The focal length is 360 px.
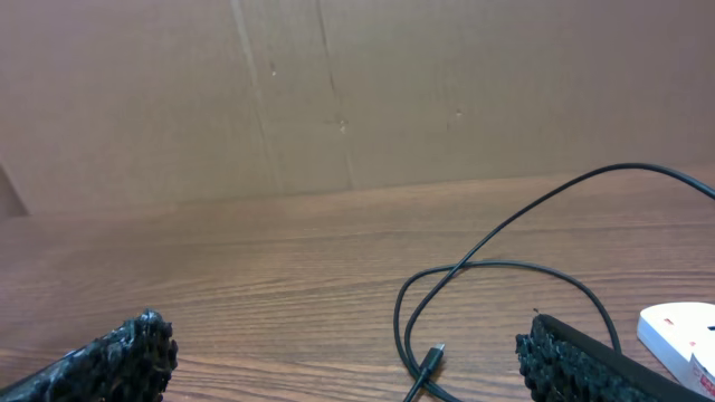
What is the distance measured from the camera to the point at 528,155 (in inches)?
22.68

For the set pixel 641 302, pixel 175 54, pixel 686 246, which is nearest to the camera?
pixel 641 302

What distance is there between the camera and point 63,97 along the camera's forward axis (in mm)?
721

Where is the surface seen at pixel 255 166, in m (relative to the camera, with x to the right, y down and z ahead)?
(-0.188, -0.062, 0.691)

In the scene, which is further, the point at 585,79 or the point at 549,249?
the point at 585,79

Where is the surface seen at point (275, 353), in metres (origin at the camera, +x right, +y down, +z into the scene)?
(-0.075, 0.146, 0.342)

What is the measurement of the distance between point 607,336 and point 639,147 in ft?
1.237

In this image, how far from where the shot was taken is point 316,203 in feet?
2.085

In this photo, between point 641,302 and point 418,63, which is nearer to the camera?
point 641,302

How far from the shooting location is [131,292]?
48.3 centimetres

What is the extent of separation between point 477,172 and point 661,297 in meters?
0.321

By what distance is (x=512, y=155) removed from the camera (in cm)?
58.2

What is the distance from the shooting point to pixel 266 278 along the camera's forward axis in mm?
456

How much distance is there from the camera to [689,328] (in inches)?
10.25

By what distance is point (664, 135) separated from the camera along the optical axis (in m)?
0.523

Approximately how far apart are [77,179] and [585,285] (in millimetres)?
963

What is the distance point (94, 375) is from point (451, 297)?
34.4 centimetres
